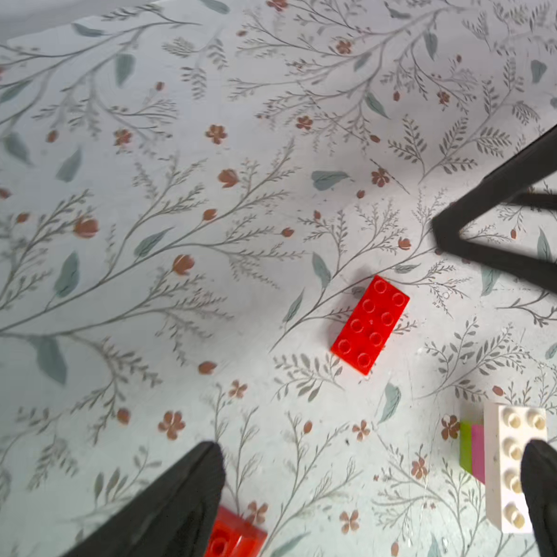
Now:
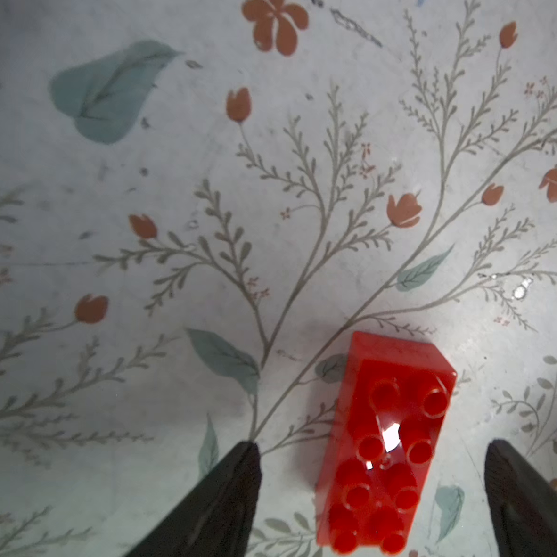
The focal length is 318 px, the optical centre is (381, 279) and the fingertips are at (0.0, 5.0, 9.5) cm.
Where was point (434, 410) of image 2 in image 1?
[399, 312]
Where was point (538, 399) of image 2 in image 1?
[449, 355]
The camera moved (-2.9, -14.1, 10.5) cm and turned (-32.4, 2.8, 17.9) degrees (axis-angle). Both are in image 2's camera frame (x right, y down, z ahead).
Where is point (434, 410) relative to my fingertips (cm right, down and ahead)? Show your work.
Match in image 1: (399, 312)
Lens distortion: small
With the camera's turn undone = (399, 312) rotated by (32.4, -2.8, -17.9) degrees = (364, 118)
Disparity in y = 118 − 410 = -292 px
Pixels from centre = 118 − 279 = -161 px
Depth = (focal length × move down − pixels from centre × move ahead) ÷ disparity = (318 × (-14.1) − (-161) × 10.5) ÷ (-292) = (-4483.8 − (-1690.5)) ÷ (-292) = -2793.3 ÷ (-292) = 9.6 cm
Right of the camera ≈ 1.6 cm
Down from the camera ≈ 3.7 cm
Offset = (right, down, depth) − fingertips = (1.6, 3.7, 9.6) − (0.0, 5.0, 9.5) = (1.6, -1.3, 0.1) cm
Is that point where the fingertips would close? maybe
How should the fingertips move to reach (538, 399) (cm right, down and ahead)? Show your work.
Match in image 1: (449, 355)
Lens distortion: small
With the camera's turn undone = (449, 355) rotated by (32.4, -2.8, -17.9) degrees = (427, 149)
Disparity in y = 149 − 399 = -250 px
Pixels from centre = 149 − 279 = -130 px
Depth = (focal length × move down − pixels from centre × move ahead) ÷ disparity = (318 × (-14.1) − (-130) × 10.5) ÷ (-250) = (-4483.8 − (-1365)) ÷ (-250) = -3118.8 ÷ (-250) = 12.5 cm
Right of the camera ≈ 6.2 cm
Down from the camera ≈ 4.4 cm
Offset = (right, down, depth) − fingertips = (6.2, 4.4, 12.5) − (0.0, 5.0, 9.5) = (6.2, -0.6, 3.0) cm
Is that point where the fingertips would close? no
